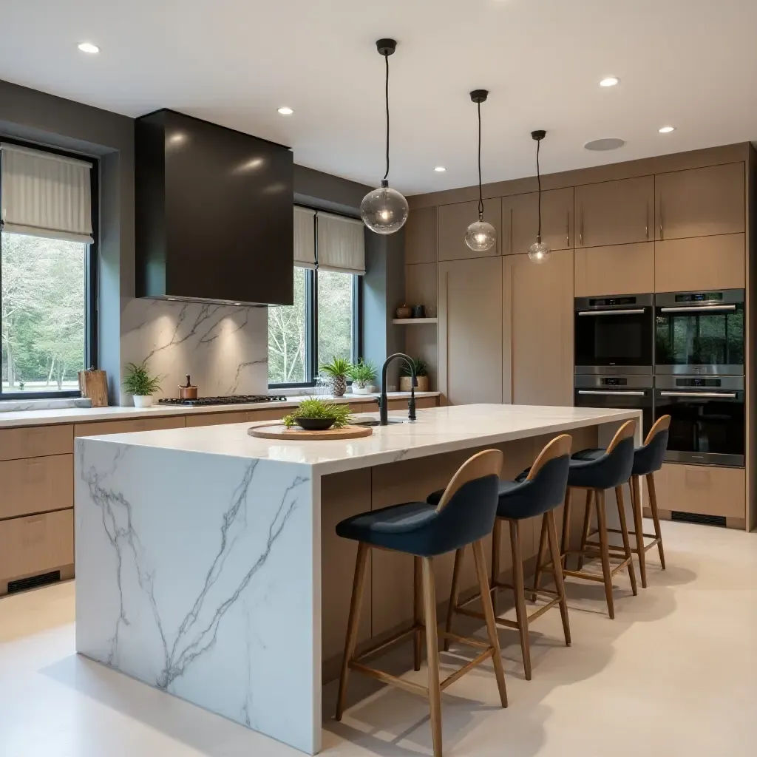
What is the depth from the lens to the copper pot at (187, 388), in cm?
483.6
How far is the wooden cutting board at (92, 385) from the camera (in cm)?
444.1
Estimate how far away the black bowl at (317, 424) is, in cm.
282.0
